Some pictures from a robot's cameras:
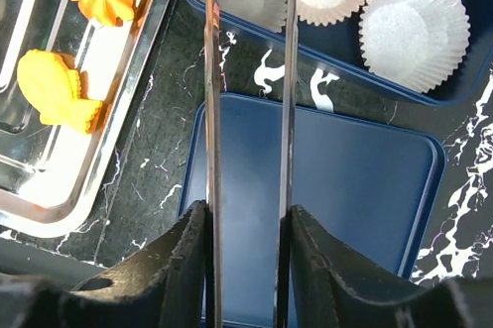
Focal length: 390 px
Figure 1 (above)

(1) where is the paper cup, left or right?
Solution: right
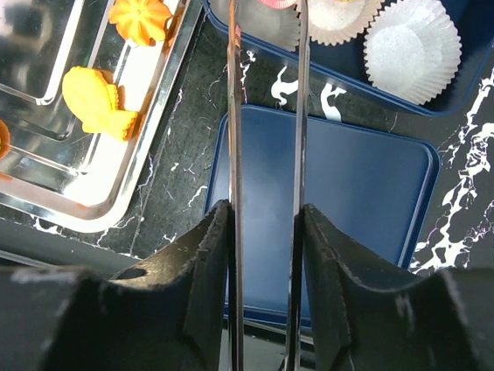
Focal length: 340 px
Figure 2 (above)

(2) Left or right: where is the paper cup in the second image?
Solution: right
